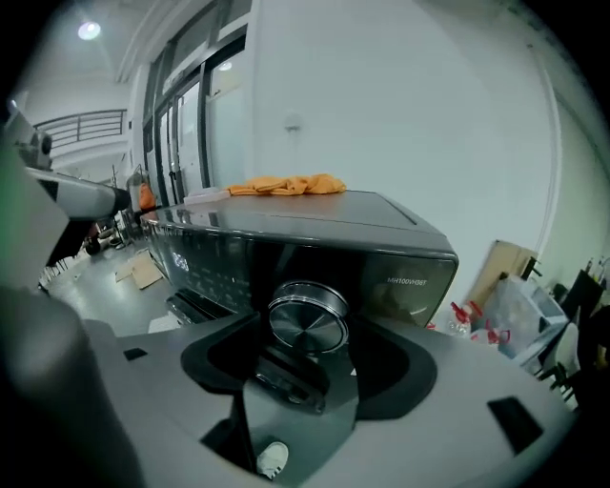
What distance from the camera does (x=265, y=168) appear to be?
0.892m

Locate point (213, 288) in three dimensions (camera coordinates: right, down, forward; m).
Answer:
(-0.105, 0.053, 0.150)

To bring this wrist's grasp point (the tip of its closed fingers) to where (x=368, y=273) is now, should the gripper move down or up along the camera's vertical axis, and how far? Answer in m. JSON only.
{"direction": "up", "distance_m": 0.033}

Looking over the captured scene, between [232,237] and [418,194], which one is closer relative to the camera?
[232,237]

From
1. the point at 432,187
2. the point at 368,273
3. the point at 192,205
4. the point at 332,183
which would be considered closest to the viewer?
the point at 368,273

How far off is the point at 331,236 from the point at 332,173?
78.7 cm

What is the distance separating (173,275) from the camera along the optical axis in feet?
0.637

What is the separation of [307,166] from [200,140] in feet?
5.036

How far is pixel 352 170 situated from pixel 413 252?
2.555 ft

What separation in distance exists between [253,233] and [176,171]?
8.694ft

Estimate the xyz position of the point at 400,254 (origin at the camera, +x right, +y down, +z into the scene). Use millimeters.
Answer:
(62, 7, 82)

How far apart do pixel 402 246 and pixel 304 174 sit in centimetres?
85.1

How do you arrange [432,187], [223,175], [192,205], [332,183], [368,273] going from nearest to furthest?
[368,273] → [192,205] → [332,183] → [432,187] → [223,175]

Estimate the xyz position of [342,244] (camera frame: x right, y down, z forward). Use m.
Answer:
(0.025, 0.001, 0.091)

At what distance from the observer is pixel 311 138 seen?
0.719m

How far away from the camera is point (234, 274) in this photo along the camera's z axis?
0.419ft

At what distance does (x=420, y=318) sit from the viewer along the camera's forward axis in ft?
0.296

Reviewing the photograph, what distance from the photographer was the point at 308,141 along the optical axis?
2.403ft

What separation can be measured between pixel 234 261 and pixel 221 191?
13.35 inches

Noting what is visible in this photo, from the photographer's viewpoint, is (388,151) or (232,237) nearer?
(232,237)

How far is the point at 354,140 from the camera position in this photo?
646 mm

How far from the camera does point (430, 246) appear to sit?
0.265 feet

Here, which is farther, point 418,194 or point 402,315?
point 418,194

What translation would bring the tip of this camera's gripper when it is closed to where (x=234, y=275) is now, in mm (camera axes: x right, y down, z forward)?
(-59, -22, 22)

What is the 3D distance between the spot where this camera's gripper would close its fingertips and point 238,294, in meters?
0.066

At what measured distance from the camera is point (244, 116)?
2.547ft

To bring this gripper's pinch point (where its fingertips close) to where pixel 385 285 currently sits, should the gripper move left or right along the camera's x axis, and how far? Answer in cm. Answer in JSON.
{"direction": "right", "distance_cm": 6.4}
